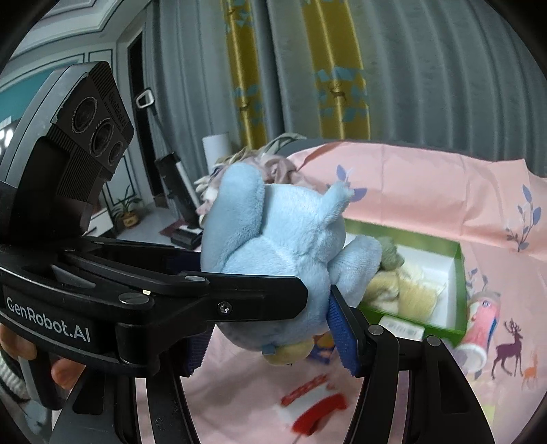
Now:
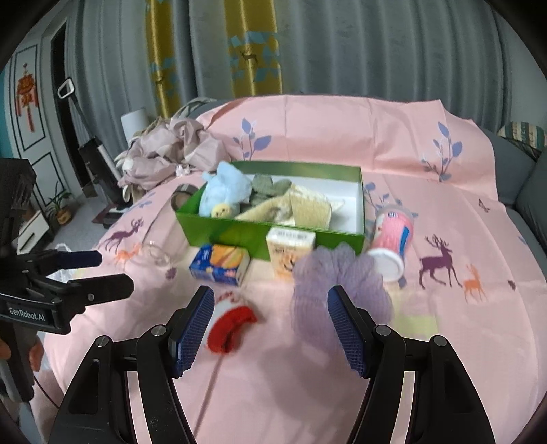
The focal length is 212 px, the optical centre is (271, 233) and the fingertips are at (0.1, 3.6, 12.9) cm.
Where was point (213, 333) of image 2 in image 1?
[303, 420]
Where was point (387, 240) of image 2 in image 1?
[479, 334]
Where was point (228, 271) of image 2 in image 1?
[323, 351]
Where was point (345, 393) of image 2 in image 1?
out of view
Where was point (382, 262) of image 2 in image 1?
[471, 357]
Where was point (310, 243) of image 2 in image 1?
[419, 339]
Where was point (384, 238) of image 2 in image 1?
[477, 331]
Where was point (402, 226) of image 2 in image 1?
[493, 318]
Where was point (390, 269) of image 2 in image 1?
[475, 363]
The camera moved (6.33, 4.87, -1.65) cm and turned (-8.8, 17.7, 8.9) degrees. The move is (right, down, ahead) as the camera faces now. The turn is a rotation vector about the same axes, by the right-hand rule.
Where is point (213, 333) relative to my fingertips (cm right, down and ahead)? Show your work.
In image 1: (303, 420)
Lens distortion: too large to triangulate
Depth ≈ 18.4 cm
Right of the camera ≈ -5.6 cm
Down from the camera ≈ 9.7 cm
From the fingertips = (right, down, depth) - fingertips = (-5.6, 9.7, 18.4) - (0.1, 3.6, 12.9) = (-5.7, 6.1, 5.5) cm
Between the fingers? no
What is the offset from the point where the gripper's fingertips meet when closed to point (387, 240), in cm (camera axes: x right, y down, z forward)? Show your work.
In image 1: (479, 334)
Lens distortion: too large to triangulate
Depth ≈ 23.5 cm
Right of the camera ≈ 14.4 cm
Down from the camera ≈ 0.8 cm
From the fingertips = (right, down, depth) - fingertips = (14.4, 0.8, 23.5) - (0.1, 3.6, 12.9) = (14.3, -2.8, 10.6) cm
Between the fingers? no
